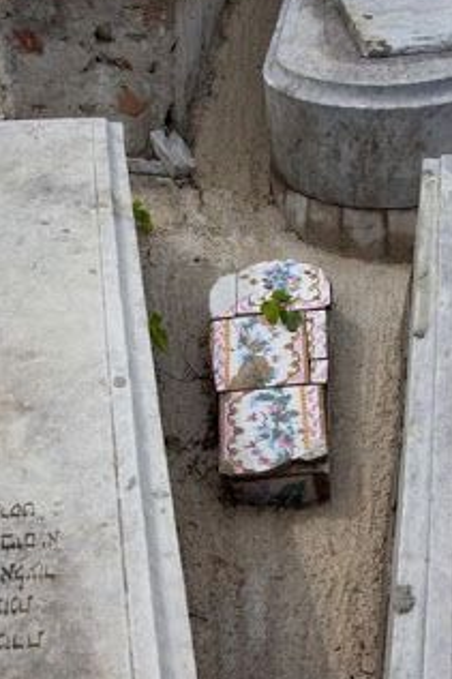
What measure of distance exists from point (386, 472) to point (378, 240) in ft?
3.75

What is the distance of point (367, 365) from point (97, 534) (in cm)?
148

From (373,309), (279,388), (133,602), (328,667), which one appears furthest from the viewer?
(373,309)

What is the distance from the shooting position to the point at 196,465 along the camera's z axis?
2.98m

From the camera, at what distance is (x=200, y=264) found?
3762mm

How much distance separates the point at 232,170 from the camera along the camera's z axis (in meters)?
4.34

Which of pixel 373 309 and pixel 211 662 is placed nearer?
pixel 211 662

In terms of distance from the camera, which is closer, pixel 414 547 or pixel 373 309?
pixel 414 547

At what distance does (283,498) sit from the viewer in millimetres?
2845

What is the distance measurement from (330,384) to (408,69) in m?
1.22

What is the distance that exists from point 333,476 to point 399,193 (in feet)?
4.02

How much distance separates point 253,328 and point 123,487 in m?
1.15

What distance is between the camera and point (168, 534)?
206cm

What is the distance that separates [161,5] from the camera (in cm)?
401

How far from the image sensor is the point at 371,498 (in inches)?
113

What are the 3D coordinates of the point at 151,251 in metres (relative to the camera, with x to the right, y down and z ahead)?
(-0.28, -0.33, 3.81)

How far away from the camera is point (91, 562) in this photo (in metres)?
1.97

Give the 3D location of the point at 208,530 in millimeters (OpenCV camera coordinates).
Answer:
(-46, 519, 2814)

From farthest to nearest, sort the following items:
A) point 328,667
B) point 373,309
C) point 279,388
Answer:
point 373,309 → point 279,388 → point 328,667

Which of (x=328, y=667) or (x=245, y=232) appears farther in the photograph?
(x=245, y=232)

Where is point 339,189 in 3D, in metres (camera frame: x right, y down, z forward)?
(0.42, -0.55, 3.75)

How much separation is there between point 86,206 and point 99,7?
129 cm

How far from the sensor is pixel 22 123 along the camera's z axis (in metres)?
3.59
